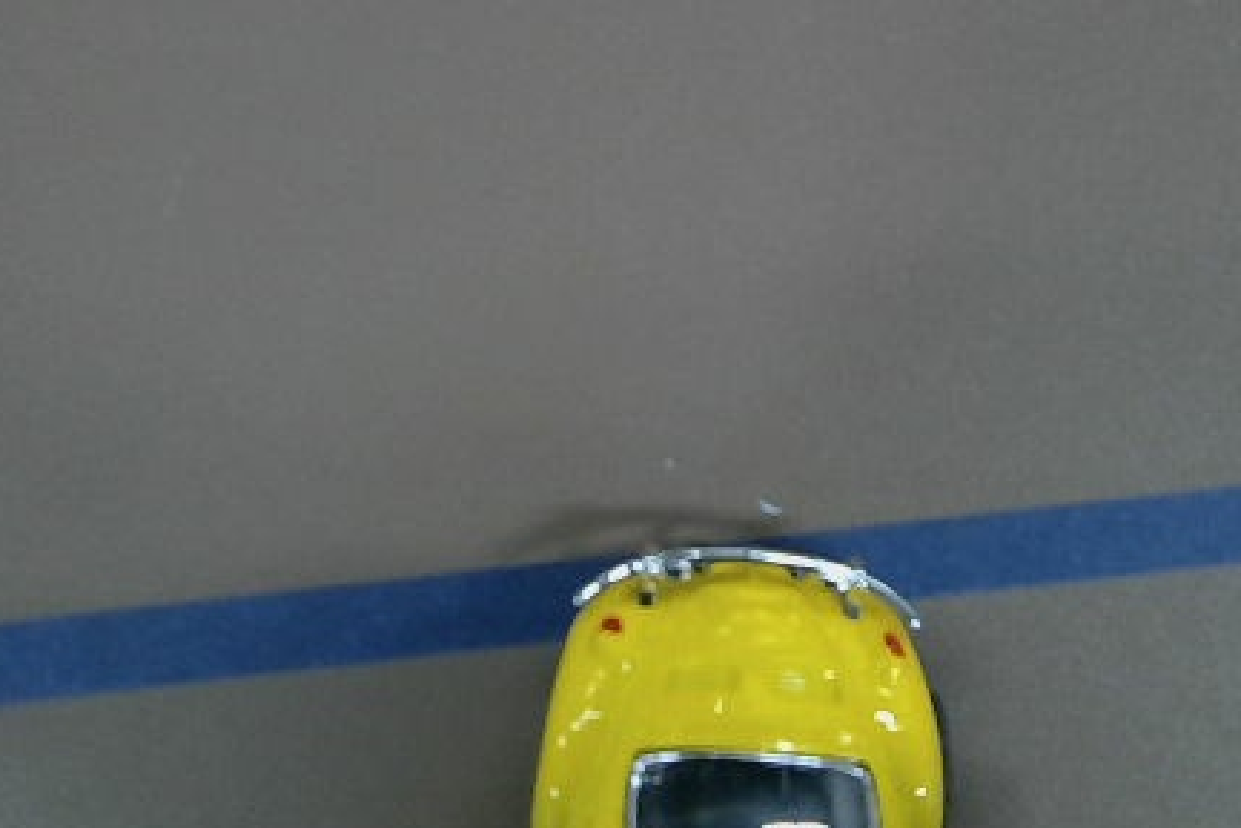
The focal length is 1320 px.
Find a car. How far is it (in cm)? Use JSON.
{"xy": [735, 815], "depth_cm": 14.0}
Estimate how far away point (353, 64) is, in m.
0.185
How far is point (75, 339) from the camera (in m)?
0.181
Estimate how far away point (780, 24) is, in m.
0.188
